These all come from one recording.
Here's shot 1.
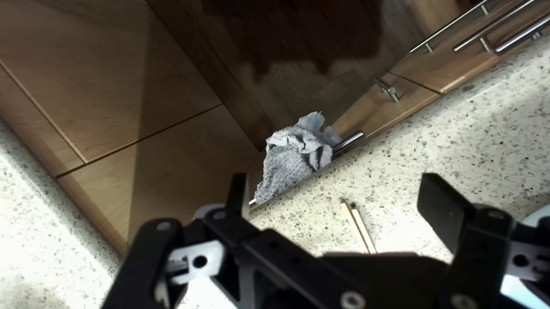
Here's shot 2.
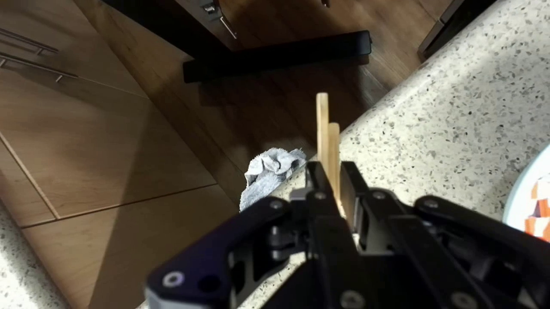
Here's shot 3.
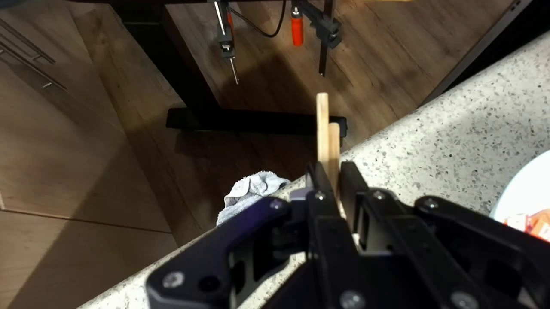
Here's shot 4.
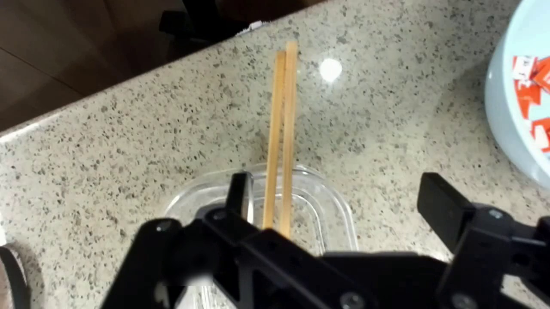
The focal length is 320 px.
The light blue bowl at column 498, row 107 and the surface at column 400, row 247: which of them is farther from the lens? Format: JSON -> {"result": "surface at column 400, row 247"}
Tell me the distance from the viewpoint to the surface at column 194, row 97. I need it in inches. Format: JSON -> {"result_in": 10.8}
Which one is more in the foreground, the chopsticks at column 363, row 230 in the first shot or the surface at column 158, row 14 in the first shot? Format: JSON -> {"result": "chopsticks at column 363, row 230 in the first shot"}
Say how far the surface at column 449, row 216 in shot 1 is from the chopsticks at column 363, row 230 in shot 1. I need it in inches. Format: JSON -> {"result_in": 8.0}
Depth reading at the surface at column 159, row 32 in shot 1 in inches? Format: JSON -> {"result_in": 41.0}
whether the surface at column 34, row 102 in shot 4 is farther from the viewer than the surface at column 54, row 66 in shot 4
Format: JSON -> {"result": false}
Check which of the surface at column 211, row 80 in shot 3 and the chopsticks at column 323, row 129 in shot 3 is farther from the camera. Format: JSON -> {"result": "surface at column 211, row 80 in shot 3"}
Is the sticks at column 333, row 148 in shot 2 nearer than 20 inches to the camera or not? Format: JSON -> {"result": true}
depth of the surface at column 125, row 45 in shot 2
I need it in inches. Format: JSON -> {"result_in": 50.7}
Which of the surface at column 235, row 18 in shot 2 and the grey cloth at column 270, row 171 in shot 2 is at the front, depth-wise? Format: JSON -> {"result": "grey cloth at column 270, row 171 in shot 2"}
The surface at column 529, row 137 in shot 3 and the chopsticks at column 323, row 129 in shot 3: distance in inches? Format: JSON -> {"result_in": 10.4}
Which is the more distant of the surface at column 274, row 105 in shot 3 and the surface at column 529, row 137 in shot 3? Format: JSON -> {"result": "surface at column 274, row 105 in shot 3"}
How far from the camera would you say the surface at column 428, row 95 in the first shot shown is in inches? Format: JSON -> {"result_in": 18.5}
